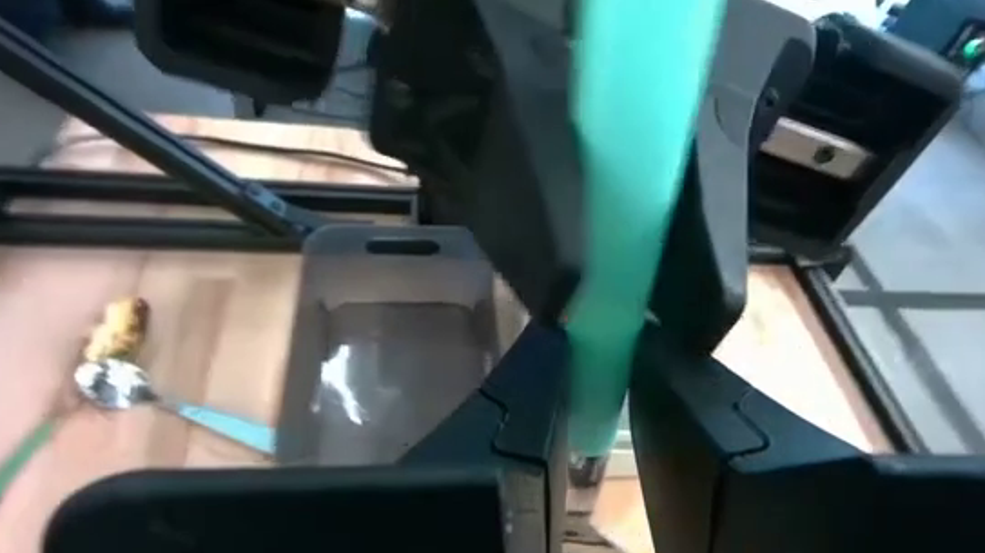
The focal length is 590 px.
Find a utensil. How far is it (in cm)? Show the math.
Location: (111, 379)
Opposite edges: (74, 373), (271, 429)
Span in the image = sqrt((271 - 74)^2 + (429 - 373)^2) = 205 px
Physical span: about 13.3 cm
Depth = focal length * physical span / span in the image = 590 * 13.3 / 205 = 38.3 cm
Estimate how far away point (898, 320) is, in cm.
190.4
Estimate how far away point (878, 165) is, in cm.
15.6
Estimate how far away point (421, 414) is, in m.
0.431
